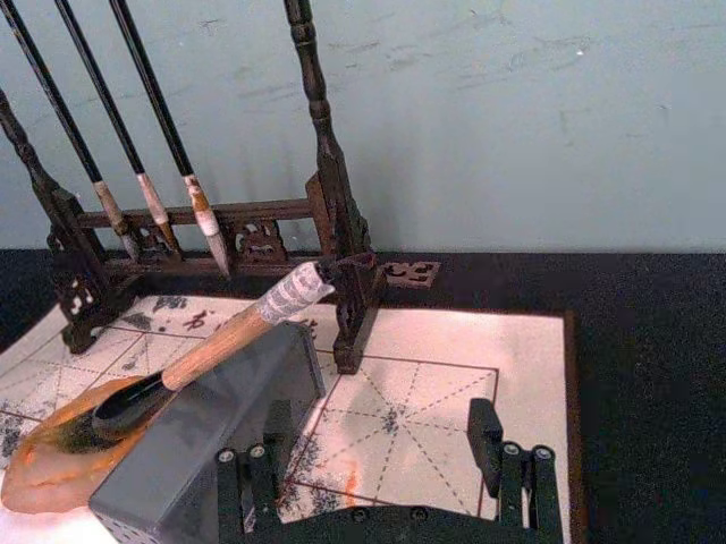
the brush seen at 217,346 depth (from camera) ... 19.9 cm
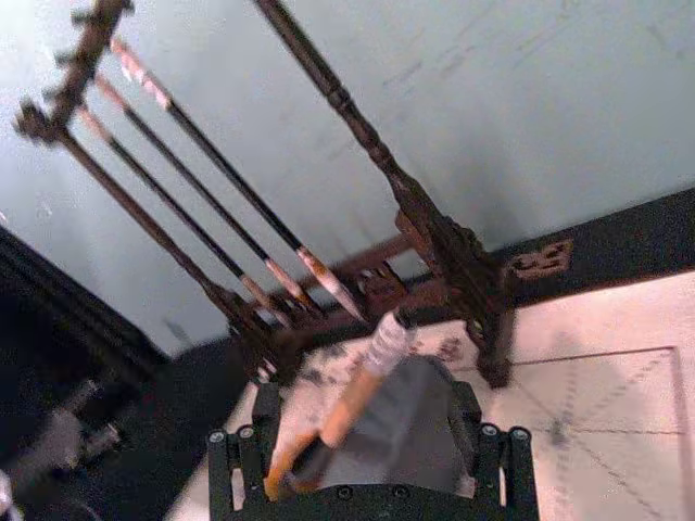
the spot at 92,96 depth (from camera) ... 50.6 cm
